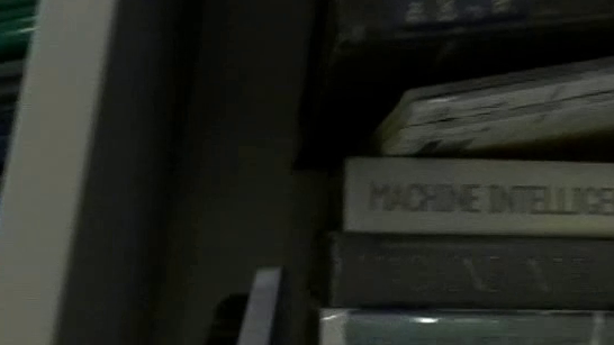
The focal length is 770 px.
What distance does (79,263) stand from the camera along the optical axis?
260 millimetres

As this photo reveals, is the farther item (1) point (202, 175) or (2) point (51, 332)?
(1) point (202, 175)

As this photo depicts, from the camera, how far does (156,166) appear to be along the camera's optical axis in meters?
0.43

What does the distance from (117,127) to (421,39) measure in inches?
5.50

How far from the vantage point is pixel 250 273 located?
21.43 inches

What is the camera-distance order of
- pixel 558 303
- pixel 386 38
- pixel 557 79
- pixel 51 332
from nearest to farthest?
pixel 51 332 < pixel 386 38 < pixel 557 79 < pixel 558 303

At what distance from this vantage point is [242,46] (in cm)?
57.7

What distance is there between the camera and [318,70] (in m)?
0.42

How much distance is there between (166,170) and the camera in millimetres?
490

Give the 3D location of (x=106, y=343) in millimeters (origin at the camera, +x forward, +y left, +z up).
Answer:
(339, 87, -75)

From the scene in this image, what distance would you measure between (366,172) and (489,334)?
0.11 metres

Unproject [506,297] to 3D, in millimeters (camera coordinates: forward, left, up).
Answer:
(397, -105, -66)

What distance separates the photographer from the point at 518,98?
37.4 centimetres

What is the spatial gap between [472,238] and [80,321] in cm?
21.2

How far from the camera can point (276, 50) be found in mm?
577

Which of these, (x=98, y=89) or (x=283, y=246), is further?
(x=283, y=246)

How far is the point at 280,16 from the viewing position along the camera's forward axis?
22.95 inches

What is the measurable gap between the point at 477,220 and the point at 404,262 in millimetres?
47

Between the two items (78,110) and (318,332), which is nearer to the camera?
(78,110)

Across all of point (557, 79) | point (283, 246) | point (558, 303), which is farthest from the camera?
point (283, 246)

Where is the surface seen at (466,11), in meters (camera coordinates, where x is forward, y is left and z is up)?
(0.345, -0.072, 0.072)

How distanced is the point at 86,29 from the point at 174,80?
0.20 metres

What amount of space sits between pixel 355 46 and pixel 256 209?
235 millimetres
